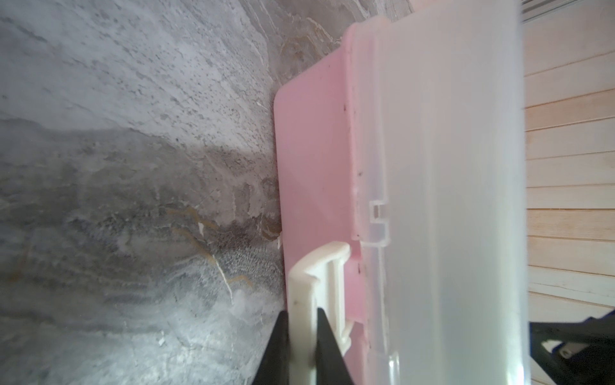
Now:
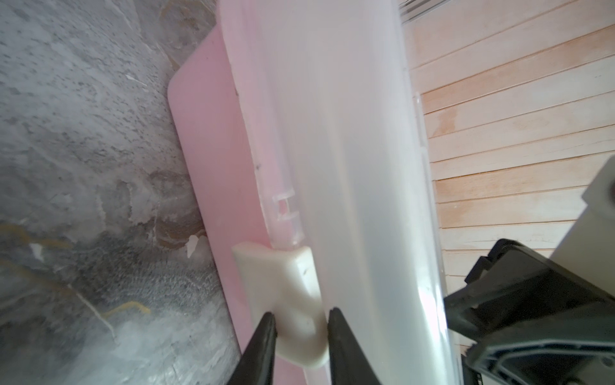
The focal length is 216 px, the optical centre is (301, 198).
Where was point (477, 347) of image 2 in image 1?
moved
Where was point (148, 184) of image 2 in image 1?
[260, 188]
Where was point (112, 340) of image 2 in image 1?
[230, 301]
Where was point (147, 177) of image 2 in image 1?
[260, 182]
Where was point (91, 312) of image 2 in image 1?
[222, 277]
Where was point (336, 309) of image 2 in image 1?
moved
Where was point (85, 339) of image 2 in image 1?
[217, 296]
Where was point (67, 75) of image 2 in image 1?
[226, 104]
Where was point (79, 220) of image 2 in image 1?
[222, 210]
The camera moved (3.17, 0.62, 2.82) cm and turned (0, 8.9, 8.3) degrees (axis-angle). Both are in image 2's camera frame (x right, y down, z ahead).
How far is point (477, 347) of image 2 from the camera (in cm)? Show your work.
Match in image 1: it moved, so can't triangulate
Estimated depth ≈ 10.6 cm
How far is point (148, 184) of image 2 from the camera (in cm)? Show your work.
Match in image 1: (260, 188)
Lens distortion: small
Corrected for the turn = (260, 188) rotated by (0, -8.9, -8.3) degrees = (223, 196)
Disparity in x = 223 − 148 = 75 px
Pixels from centre = 223 − 301 = -78 px
Depth = (focal length × move right − pixels from centre × move ahead) / disparity = (216 × 3.17 − (-78) × 2.82) / 75 = (684.72 − (-219.96)) / 75 = 904.68 / 75 = 12.1 cm
